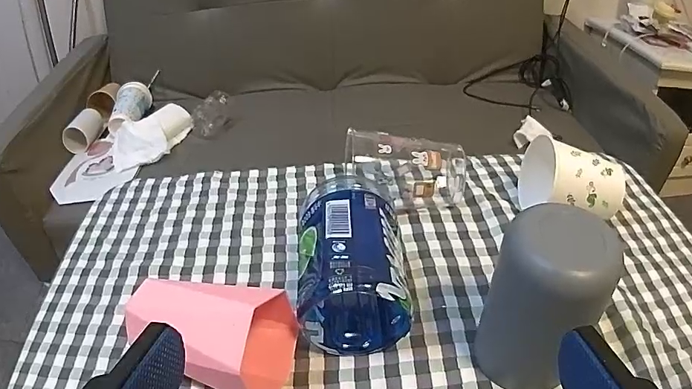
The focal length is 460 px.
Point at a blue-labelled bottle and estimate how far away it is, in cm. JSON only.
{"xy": [351, 288], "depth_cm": 24.4}
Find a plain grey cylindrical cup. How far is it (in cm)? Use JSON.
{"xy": [558, 268], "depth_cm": 20.8}
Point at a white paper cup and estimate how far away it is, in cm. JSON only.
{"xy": [558, 170], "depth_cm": 34.5}
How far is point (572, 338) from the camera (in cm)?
10.3
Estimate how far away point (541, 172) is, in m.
0.374
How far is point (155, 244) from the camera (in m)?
0.365
